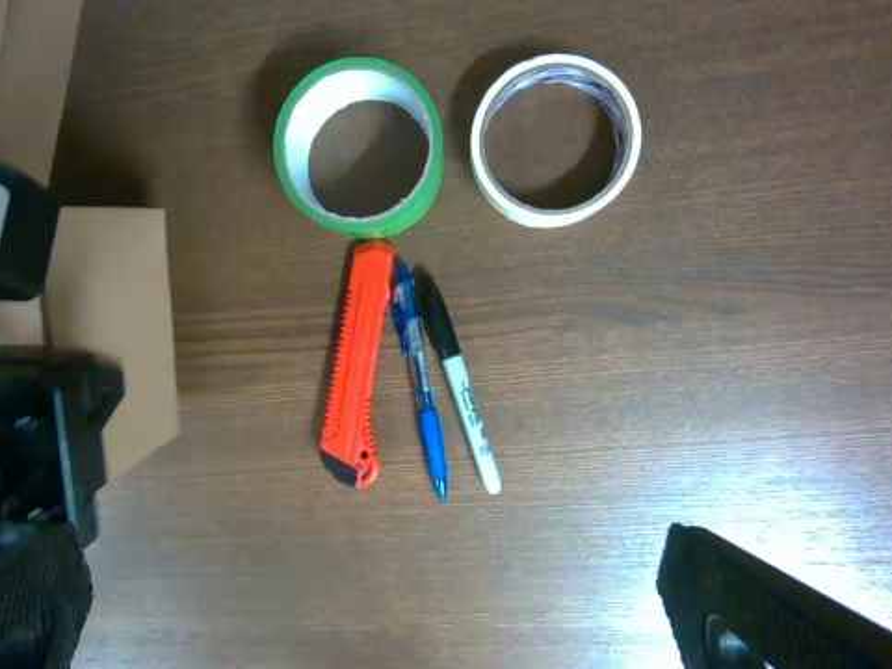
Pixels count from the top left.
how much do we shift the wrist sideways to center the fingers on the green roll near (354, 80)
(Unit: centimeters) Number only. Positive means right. -1.6
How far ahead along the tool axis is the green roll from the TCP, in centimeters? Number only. 28.8
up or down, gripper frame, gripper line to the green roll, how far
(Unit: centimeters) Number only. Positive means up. +6.0
